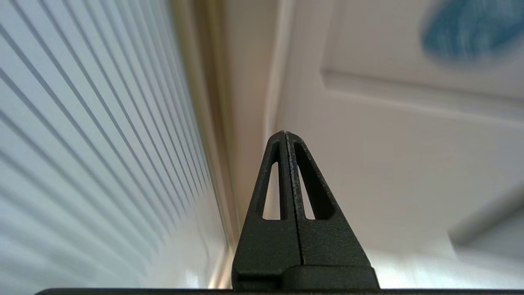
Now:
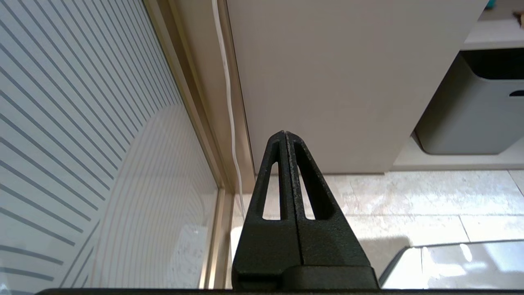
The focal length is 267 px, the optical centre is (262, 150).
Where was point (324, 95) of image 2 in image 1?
[361, 187]
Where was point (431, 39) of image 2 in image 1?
[498, 164]
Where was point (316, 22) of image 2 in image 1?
[369, 128]
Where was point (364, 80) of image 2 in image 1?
[409, 184]
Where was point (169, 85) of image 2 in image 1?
[196, 180]
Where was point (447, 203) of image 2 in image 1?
out of view
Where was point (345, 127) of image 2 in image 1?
[376, 216]
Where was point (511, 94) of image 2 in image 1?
out of view
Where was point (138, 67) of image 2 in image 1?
[166, 185]
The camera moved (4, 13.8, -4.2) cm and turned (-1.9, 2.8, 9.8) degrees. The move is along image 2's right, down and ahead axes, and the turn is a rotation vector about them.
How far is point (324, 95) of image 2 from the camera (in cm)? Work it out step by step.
Match in image 1: (361, 187)
Lens distortion: small
Corrected for the turn = (361, 187) rotated by (1.9, -2.8, -9.8) degrees = (350, 162)
Parallax in y = 162 − 95 = 67 px
Pixels from centre = 162 − 150 = 12 px
Depth = (focal length × move down − pixels from centre × move ahead) / parallax = (267 × 13.8 − 12 × (-4.2)) / 67 = (3684.6 − (-50.4)) / 67 = 3735 / 67 = 55.7 cm
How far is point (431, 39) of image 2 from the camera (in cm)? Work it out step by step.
Match in image 1: (498, 164)
Lens distortion: small
Corrected for the turn = (498, 164) rotated by (1.9, -2.8, -9.8) degrees = (474, 117)
Parallax in y = 117 − 39 = 78 px
Pixels from centre = 117 − 150 = -33 px
Depth = (focal length × move down − pixels from centre × move ahead) / parallax = (267 × 13.8 − (-33) × (-4.2)) / 78 = (3684.6 − 138.6) / 78 = 3546 / 78 = 45.5 cm
